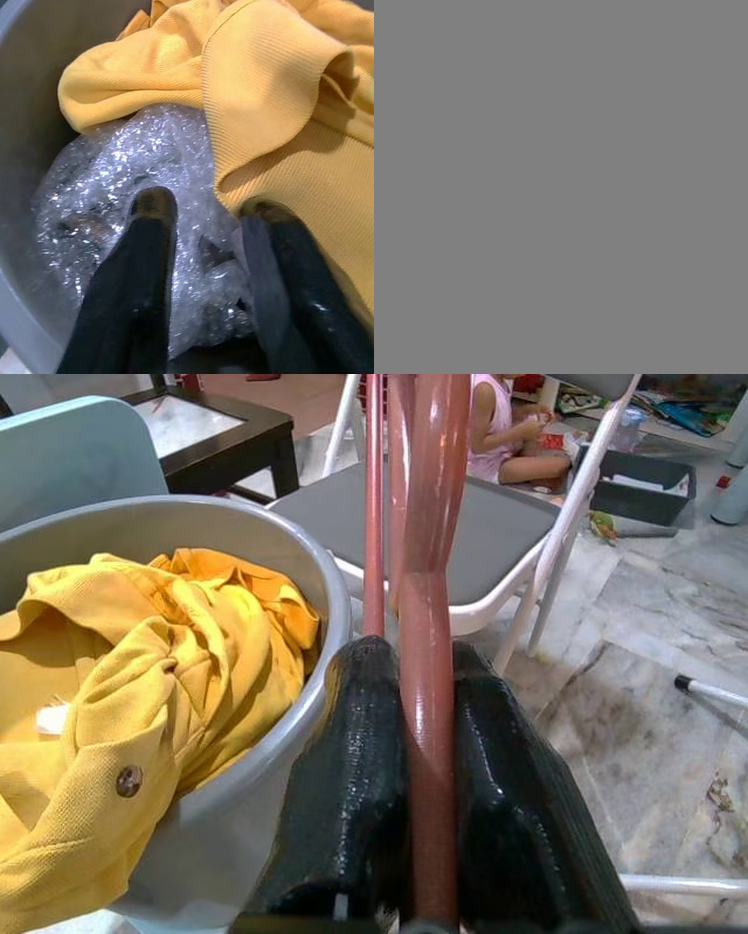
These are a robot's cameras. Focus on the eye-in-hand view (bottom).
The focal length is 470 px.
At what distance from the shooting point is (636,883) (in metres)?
0.745

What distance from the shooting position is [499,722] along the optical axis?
63 mm

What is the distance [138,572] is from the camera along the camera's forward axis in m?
0.325

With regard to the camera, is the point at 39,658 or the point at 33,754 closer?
the point at 33,754

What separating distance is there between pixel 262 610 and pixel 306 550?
0.064 m

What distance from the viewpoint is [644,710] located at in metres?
0.989

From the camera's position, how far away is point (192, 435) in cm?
89.8

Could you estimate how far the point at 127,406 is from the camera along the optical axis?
479 mm

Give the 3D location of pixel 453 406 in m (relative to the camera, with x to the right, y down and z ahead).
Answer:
(0.012, -0.036, 0.071)

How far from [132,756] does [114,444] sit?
16.51 inches

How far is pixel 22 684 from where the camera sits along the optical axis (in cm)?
26.2

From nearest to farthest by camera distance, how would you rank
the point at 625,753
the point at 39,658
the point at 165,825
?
the point at 165,825
the point at 39,658
the point at 625,753

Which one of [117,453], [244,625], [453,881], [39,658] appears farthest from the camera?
[117,453]

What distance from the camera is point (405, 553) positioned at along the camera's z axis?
7.8 centimetres

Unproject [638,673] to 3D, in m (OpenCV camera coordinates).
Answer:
(0.581, 0.054, 1.050)

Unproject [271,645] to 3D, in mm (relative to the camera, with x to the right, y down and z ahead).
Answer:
(-85, -3, 387)

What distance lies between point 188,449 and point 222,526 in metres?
0.518

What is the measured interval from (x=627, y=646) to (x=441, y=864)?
1187 mm

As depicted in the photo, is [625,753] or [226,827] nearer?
[226,827]

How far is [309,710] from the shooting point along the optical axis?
0.846 feet

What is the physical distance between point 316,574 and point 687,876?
818mm

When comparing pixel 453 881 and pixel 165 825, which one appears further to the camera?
pixel 165 825

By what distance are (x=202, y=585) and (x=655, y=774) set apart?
0.881 m
